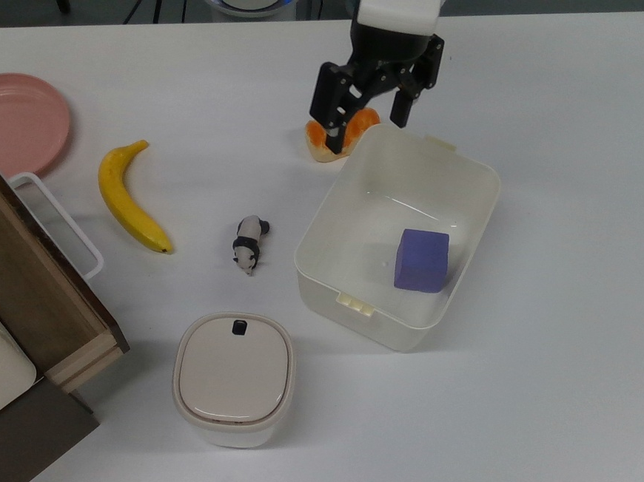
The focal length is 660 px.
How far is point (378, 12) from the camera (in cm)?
52.0
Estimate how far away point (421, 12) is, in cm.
51.8
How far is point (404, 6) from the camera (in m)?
0.52
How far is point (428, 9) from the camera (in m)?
0.52
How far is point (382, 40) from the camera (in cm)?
59.2
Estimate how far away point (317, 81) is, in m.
0.63
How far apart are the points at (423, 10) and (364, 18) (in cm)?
4.7
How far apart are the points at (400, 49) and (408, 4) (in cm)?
8.1
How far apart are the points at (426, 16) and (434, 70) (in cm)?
17.7
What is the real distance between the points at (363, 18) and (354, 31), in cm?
8.3
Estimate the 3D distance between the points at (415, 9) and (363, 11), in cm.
4.1
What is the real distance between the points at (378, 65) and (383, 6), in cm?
11.6
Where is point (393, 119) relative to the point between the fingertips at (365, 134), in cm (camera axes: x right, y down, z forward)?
3.3, -2.0, 1.8
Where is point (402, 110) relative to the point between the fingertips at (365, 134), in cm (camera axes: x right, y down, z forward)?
4.0, -2.6, -0.1
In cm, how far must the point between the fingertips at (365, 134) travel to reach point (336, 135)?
5.4
